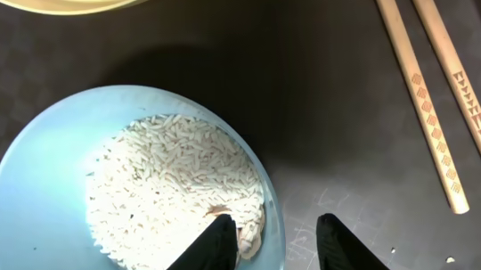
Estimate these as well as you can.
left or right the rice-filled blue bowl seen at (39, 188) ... left
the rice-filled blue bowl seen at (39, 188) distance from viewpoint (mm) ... 132
